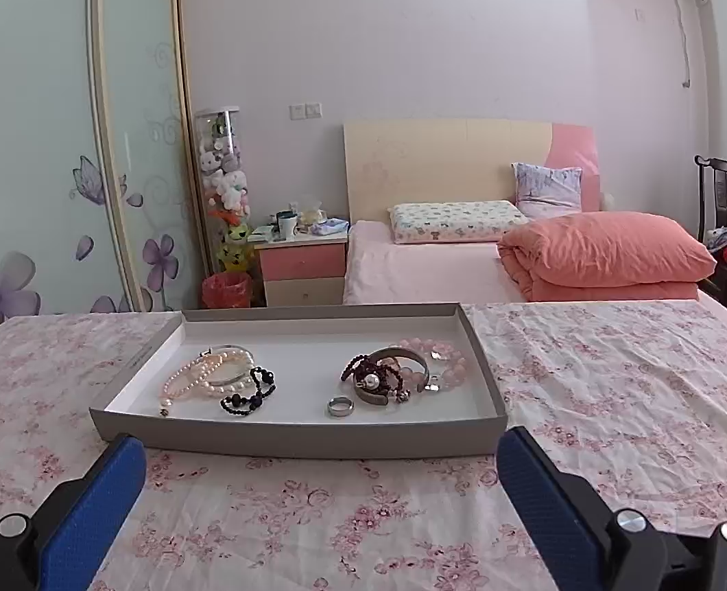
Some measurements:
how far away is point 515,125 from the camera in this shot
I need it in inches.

84.2 in

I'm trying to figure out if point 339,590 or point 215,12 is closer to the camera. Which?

point 339,590

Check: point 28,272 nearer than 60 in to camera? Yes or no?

yes

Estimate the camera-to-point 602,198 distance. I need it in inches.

87.9 in

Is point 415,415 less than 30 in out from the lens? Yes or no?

yes

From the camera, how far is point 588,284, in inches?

44.9 in

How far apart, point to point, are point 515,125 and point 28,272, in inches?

93.4 in

